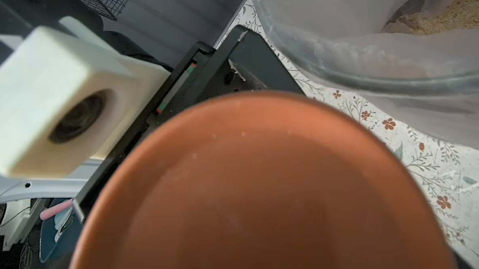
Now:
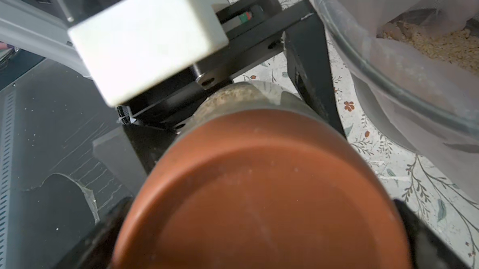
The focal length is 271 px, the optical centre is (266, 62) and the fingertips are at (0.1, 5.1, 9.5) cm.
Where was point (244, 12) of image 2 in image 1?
[190, 64]
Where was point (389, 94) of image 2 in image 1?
[366, 90]
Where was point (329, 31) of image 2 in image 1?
[282, 53]
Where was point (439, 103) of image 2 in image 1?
[408, 74]
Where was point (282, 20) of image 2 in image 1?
[223, 51]
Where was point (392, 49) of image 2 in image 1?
[345, 43]
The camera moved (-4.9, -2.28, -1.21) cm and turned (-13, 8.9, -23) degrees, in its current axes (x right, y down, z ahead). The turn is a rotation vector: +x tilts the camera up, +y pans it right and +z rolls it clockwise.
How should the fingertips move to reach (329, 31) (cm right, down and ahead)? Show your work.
Same point in image 1: (282, 53)
Lens distortion: small
Without the rotation = (282, 53) rotated by (13, -8.9, 23) degrees = (255, -10)
Disparity in x = 255 - 329 = -74 px
Pixels from centre = 255 - 266 = -11 px
Depth = (focal length · move right - pixels from centre · move ahead) / disparity = (271 · (-4.9) - (-11) · (-1.21)) / (-74) = (-1327.9 - 13.31) / (-74) = -1341.21 / (-74) = 18.1 cm
Right of the camera ≈ 4.2 cm
Down from the camera ≈ -1.9 cm
Offset = (right, down, depth) - fingertips = (4.2, -1.9, 18.1) - (0.1, 5.1, 9.5) = (4.1, -7.0, 8.6) cm
Would closing now pinch that exact spot? no
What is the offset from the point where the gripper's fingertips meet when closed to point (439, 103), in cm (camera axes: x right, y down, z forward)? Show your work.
Same point in image 1: (408, 74)
Lens distortion: small
Without the rotation = (408, 74) rotated by (13, -8.9, 23) degrees = (355, 58)
Disparity in x = 355 - 439 = -84 px
Pixels from centre = 355 - 266 = 89 px
Depth = (focal length · move right - pixels from centre · move ahead) / disparity = (271 · (-4.9) - 89 · (-1.21)) / (-84) = (-1327.9 - (-107.69)) / (-84) = -1220.21 / (-84) = 14.5 cm
Right of the camera = (x - centre x) · depth / focal length = (439 - 266) · 14.5 / 271 = 9.3 cm
Down from the camera = (y - centre y) · depth / focal length = (103 - 62) · 14.5 / 271 = 2.2 cm
Offset = (right, down, depth) - fingertips = (9.3, 2.2, 14.5) - (0.1, 5.1, 9.5) = (9.2, -2.9, 5.0) cm
Would closing now pinch that exact spot? no
